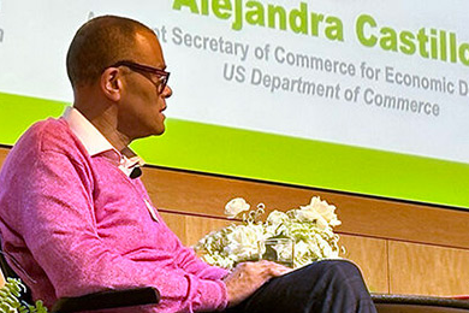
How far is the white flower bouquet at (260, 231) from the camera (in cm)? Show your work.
Edge pixels: (193, 250), (342, 246)
Physical span ≈ 29.1 cm
Apparent span = √((342 − 193)² + (250 − 246)²) = 149 px
Focal length ≈ 2900 px
Depth = focal length × physical span ÷ apparent span = 2900 × 29.1 ÷ 149 = 566.4 cm
